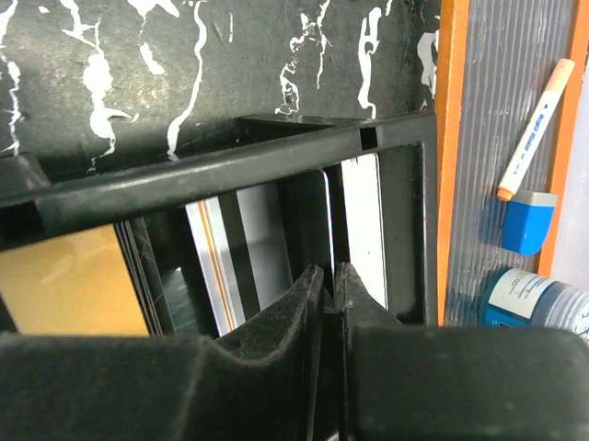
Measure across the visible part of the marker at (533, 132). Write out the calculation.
Actual size: about 12.2 cm
Edges: (502, 199), (568, 60)
Size in pixels = sqrt((568 - 502)^2 + (199 - 60)^2) = 154 px
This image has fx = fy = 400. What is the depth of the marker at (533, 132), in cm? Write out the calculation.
Depth = focal length * actual size / size in pixels = 400 * 12.2 / 154 = 31.7 cm
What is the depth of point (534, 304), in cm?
30.0
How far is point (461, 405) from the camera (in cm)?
3.0
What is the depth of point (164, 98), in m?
0.16
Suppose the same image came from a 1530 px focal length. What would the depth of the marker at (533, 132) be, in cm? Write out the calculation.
Depth = focal length * actual size / size in pixels = 1530 * 12.2 / 154 = 121.2 cm
